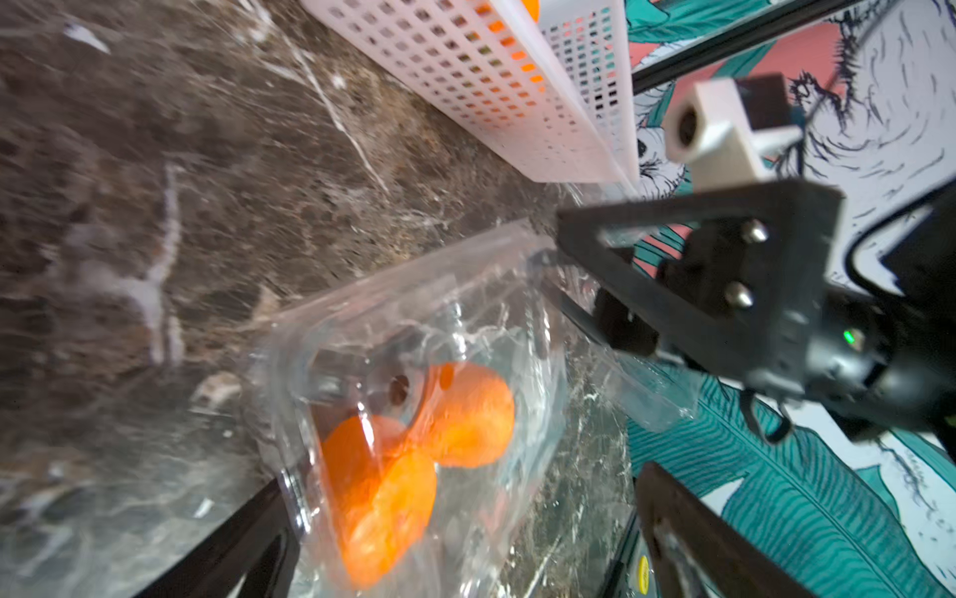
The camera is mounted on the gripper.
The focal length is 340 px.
Side of the white basket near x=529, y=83 with respect to the end effector: left or right?
Answer: right
How far is the white basket from the tool's pointing line, up or down, in the wrist camera image?
Answer: 10.0 cm up
Horizontal alignment with the orange near x=366, y=514 requires moving which way, left or right?
Answer: left
